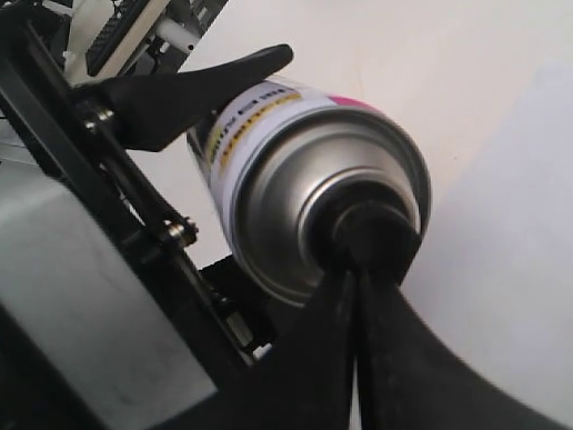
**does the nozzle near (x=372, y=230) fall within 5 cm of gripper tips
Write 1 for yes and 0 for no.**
1

